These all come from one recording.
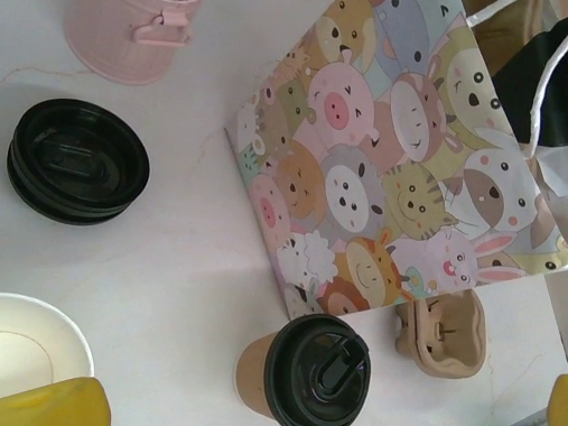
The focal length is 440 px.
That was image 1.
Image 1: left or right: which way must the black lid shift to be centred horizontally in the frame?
right
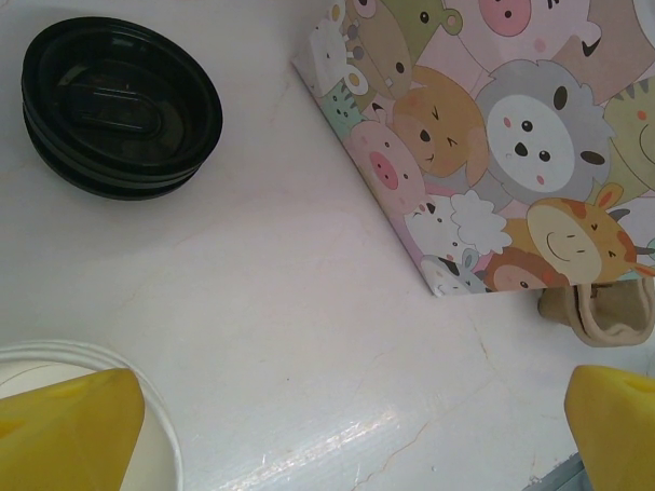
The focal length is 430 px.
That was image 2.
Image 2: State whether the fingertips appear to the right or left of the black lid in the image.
right
